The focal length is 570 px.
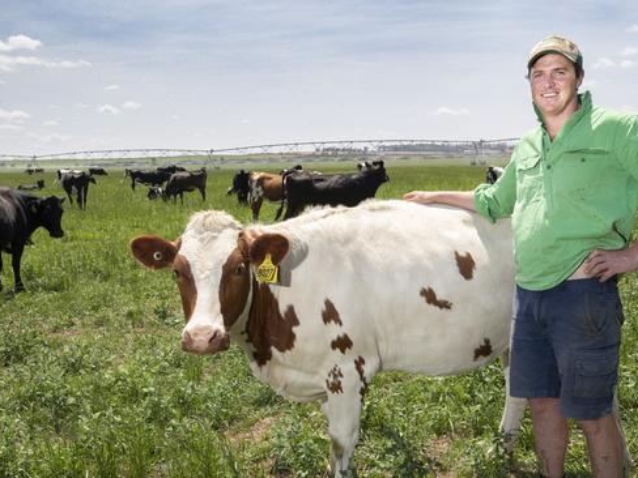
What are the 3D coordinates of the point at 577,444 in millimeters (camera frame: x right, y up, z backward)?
(2099, -1674, -4649)

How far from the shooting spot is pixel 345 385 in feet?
12.8

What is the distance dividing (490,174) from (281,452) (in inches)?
727

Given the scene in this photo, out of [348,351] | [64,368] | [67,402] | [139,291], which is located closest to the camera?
[348,351]

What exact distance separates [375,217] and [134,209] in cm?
2293

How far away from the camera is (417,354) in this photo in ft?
13.7

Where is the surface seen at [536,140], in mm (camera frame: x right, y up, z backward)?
(1221, 554, -3209)

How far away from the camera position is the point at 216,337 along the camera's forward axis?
10.9ft

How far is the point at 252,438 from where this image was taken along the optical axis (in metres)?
5.20

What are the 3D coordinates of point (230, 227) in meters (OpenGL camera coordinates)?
(-0.59, 0.07, -3.81)

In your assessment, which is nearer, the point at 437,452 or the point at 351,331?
the point at 351,331

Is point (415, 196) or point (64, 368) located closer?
point (415, 196)

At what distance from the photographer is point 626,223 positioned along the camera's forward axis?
2883 mm

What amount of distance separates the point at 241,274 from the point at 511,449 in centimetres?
253

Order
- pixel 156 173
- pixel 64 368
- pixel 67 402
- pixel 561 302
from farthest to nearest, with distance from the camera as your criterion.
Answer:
pixel 156 173 → pixel 64 368 → pixel 67 402 → pixel 561 302

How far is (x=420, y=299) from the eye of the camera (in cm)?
410

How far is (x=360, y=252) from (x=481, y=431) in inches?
83.4

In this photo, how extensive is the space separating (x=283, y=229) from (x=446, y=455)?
229cm

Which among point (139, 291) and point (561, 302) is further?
point (139, 291)

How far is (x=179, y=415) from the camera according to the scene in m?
5.53

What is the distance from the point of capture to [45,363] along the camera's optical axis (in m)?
7.11

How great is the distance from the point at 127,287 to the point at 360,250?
7888 mm

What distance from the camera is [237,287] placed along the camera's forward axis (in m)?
3.76
